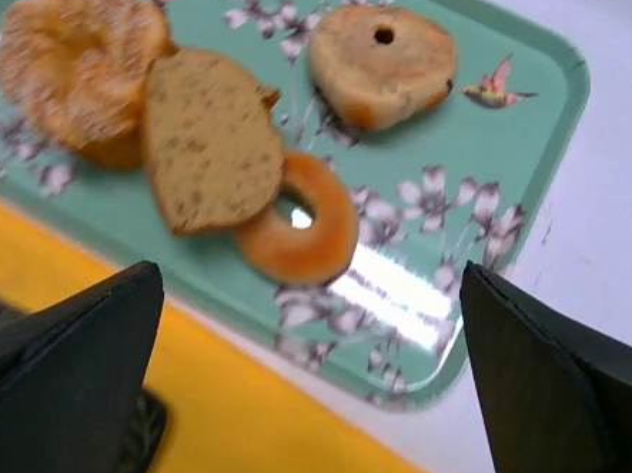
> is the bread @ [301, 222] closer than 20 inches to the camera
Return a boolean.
true
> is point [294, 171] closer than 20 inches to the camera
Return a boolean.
true
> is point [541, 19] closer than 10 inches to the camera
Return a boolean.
false
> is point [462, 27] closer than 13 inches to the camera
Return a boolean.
false
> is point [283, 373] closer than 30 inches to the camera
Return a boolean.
true
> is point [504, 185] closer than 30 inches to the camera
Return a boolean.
true
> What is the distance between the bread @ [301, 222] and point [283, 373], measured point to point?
roughly 4.1 inches
